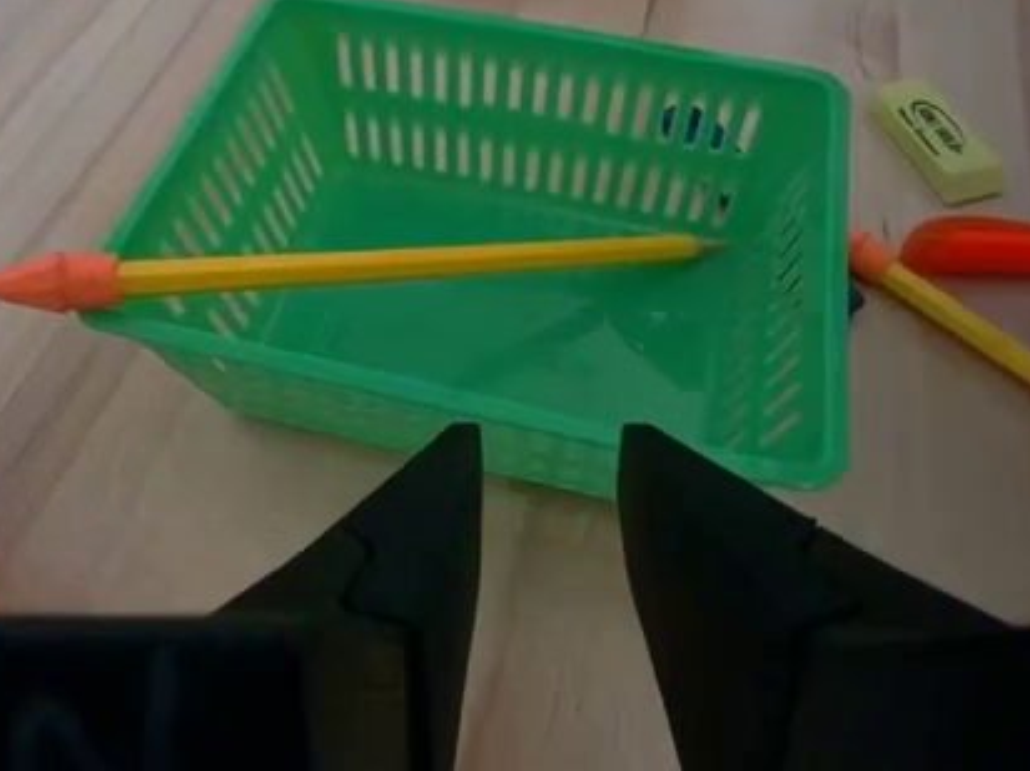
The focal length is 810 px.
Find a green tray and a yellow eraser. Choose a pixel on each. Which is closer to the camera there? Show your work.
Green tray: pixel (460, 348), depth ≈ 22.1 cm
Yellow eraser: pixel (933, 135), depth ≈ 26.2 cm
Depths: 22.1 < 26.2
Closer to the camera: green tray
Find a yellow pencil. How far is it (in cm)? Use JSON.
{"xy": [385, 268], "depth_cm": 19.1}
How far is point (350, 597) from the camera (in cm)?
6.2
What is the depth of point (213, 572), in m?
0.188
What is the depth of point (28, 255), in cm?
23.9
